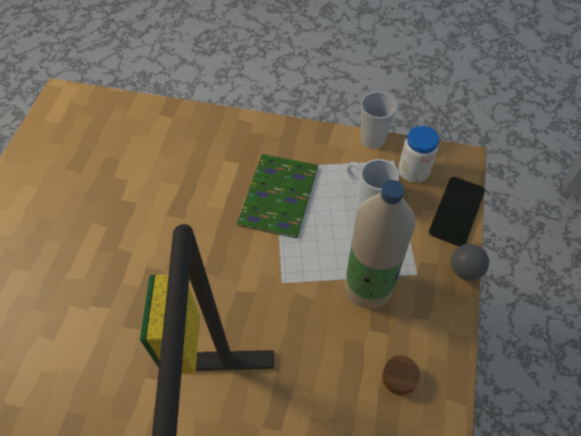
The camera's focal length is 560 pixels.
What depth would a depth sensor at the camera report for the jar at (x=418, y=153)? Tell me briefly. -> 106.9 centimeters or so.
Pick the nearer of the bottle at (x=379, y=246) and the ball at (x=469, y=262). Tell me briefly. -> The bottle is closer.
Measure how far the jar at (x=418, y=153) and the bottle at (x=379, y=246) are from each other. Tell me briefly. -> 32.7 centimeters or so.
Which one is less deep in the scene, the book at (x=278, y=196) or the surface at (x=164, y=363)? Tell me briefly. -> It's the surface at (x=164, y=363).
